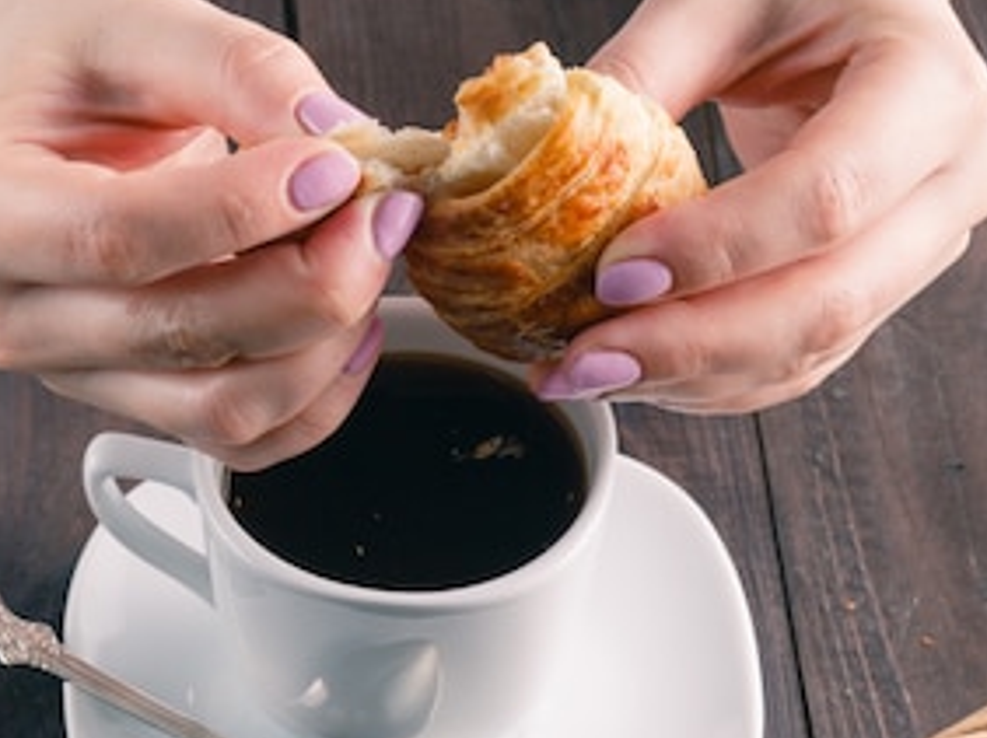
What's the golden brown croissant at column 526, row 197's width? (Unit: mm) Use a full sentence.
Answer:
A gripper closing on the golden brown croissant at column 526, row 197 needs an opening of about 54 mm.
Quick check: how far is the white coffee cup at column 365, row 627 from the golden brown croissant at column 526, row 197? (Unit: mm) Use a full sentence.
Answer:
From the white coffee cup at column 365, row 627 to the golden brown croissant at column 526, row 197 it is 120 mm.
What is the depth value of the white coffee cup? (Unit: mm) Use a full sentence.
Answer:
The range from the camera to the white coffee cup is 881 mm.
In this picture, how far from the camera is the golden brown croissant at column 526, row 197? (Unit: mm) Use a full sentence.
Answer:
From where the picture was taken, the golden brown croissant at column 526, row 197 is about 799 mm away.
